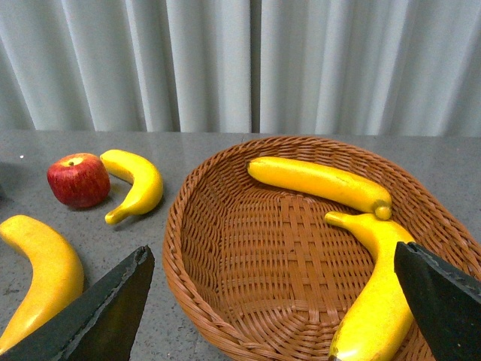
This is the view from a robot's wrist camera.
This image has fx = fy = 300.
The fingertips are 15.3 centimetres off the table.
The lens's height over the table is 22.3 centimetres.
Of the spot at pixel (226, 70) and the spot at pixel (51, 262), the spot at pixel (51, 262) is lower.
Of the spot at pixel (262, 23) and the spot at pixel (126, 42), the spot at pixel (126, 42) is lower.
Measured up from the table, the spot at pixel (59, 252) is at 3.3 centimetres.
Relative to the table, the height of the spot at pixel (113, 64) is 13.4 centimetres.
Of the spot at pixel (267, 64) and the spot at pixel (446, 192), the spot at pixel (446, 192) is lower.
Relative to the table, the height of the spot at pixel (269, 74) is 11.7 centimetres.
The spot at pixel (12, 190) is 0.0 centimetres above the table.
